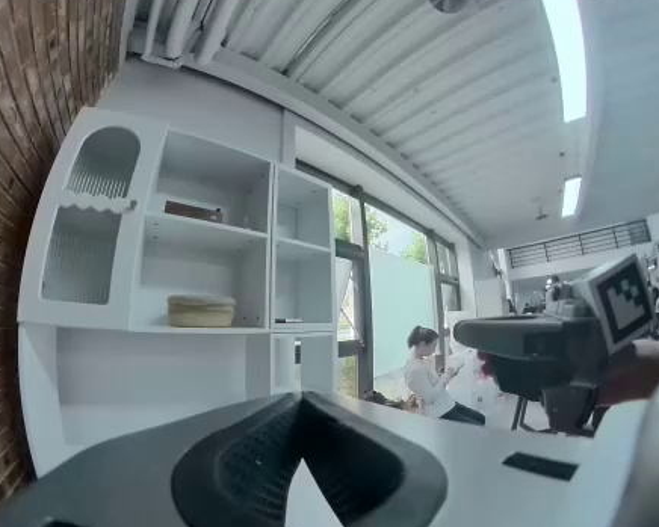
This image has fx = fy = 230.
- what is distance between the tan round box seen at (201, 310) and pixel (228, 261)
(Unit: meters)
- 0.323 m.
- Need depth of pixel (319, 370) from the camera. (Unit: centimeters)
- 84.9 cm.
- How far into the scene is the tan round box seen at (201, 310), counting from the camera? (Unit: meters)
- 0.585 m.
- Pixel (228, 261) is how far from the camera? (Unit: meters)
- 0.871 m.
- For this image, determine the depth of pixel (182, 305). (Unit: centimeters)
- 55.9 cm.
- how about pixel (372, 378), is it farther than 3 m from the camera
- Nope.
